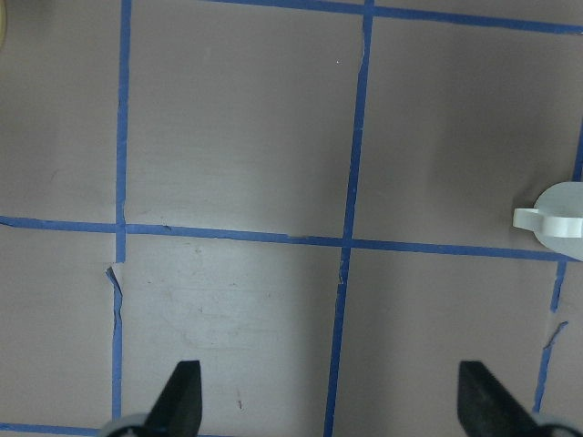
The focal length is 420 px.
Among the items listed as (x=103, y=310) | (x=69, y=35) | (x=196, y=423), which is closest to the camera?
(x=196, y=423)

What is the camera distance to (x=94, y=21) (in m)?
0.416

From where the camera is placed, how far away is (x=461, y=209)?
1.487 ft

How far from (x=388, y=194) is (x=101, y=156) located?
0.987 feet

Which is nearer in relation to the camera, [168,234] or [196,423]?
[196,423]

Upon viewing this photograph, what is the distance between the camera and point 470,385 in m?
0.135

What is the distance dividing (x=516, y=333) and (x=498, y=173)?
18.2 cm

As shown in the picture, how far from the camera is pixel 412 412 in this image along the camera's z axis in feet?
1.586

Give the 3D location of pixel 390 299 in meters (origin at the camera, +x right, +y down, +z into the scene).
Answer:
(0.106, 0.087, 0.464)

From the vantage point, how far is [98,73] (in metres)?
0.423

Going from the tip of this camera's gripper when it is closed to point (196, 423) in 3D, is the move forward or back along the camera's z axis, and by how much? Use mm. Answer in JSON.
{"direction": "back", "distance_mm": 20}

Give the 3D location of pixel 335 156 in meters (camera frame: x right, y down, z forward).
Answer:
(0.044, -0.067, 0.441)

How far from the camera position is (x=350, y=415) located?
482 mm

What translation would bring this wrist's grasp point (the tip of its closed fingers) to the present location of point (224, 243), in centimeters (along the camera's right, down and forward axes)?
(-8.6, -3.3, 29.0)

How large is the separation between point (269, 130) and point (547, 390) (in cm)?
43.1

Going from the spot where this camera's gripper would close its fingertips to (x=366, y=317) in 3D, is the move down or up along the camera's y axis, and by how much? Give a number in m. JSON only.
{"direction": "down", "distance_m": 0.050}

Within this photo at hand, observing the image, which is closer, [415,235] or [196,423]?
[196,423]

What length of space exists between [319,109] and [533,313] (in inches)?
12.91

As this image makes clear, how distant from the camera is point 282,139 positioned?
438mm

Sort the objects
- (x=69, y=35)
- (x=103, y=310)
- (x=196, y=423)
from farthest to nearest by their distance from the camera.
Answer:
(x=103, y=310) → (x=69, y=35) → (x=196, y=423)

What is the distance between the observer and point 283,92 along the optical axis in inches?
16.98

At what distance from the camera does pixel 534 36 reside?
0.431 metres

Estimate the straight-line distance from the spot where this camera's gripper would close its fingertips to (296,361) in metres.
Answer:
0.327

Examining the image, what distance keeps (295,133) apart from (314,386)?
28.1 cm

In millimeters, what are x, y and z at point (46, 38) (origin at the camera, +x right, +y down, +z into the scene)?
(-246, -180, 417)

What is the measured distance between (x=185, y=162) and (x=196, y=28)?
133 mm

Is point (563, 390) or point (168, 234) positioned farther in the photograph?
point (563, 390)
